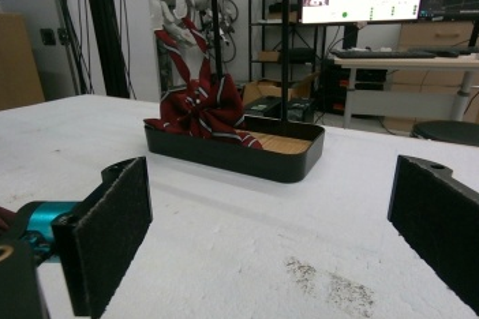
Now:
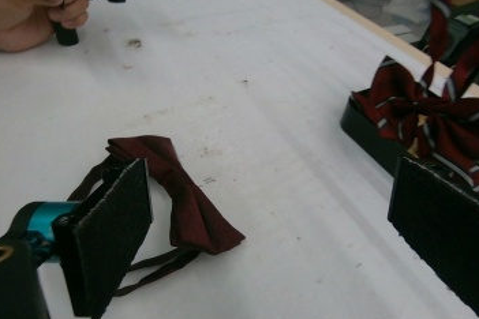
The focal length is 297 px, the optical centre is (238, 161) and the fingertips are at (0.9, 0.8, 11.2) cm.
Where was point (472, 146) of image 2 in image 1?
[228, 116]
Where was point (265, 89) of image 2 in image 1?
[78, 150]
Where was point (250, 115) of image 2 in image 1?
[64, 166]
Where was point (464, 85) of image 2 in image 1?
[210, 88]
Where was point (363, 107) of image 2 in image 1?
[156, 126]
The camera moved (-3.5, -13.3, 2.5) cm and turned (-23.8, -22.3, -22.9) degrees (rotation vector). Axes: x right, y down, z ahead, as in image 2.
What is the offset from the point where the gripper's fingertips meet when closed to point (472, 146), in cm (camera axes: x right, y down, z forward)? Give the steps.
Match in image 1: (228, 116)
Lens distortion: small
With the camera's turn undone = (228, 116) rotated by (23.8, 22.3, 22.9) degrees = (410, -9)
Parallax in y = -9 - 146 = -155 px
Pixels from centre = -9 - 161 = -170 px
Depth = (focal length * move down - pixels from centre * move ahead) / parallax = (297 * (-13.3) - (-170) * 2.5) / (-155) = (-3950.1 - (-425)) / (-155) = -3525.1 / (-155) = 22.7 cm
Right of the camera: about 18.2 cm
Down from the camera: about -1.1 cm
From the fingertips = (right, down, depth) - fingertips = (18.2, -1.1, 22.7) - (0.9, 0.8, 11.2) = (17.3, -1.9, 11.5) cm
Would the fingertips close on that exact spot? no
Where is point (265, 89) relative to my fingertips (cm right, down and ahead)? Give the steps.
Match in image 1: (78, 150)
Lens distortion: small
With the camera's turn undone = (78, 150) rotated by (23.8, 22.3, 22.9) degrees = (235, -15)
Parallax in y = -15 - 89 = -104 px
Pixels from centre = -15 - 161 = -176 px
Depth = (focal length * move down - pixels from centre * move ahead) / parallax = (297 * (-13.3) - (-176) * 2.5) / (-104) = (-3950.1 - (-440)) / (-104) = -3510.1 / (-104) = 33.8 cm
Right of the camera = (x - centre x) * depth / focal length = (265 - 238) * 33.8 / 297 = 3.1 cm
Down from the camera = (y - centre y) * depth / focal length = (89 - 161) * 33.8 / 297 = -8.2 cm
From the fingertips = (right, down, depth) - fingertips = (3.1, -8.2, 33.8) - (0.9, 0.8, 11.2) = (2.2, -9.0, 22.6) cm
Would the fingertips close on that exact spot? no
